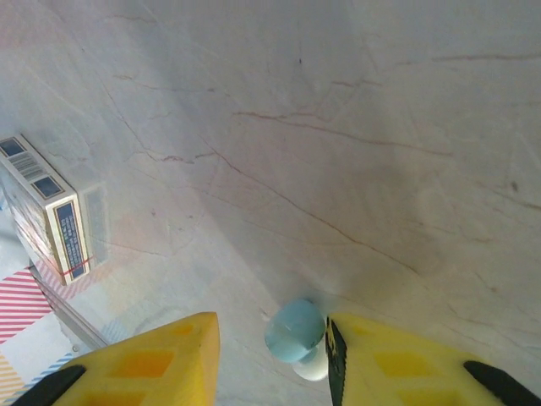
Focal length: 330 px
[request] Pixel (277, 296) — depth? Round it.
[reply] 0.11 m
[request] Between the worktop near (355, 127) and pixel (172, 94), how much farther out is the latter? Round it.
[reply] 0.03 m
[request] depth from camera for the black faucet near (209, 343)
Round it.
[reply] No black faucet in view, so I can't say.
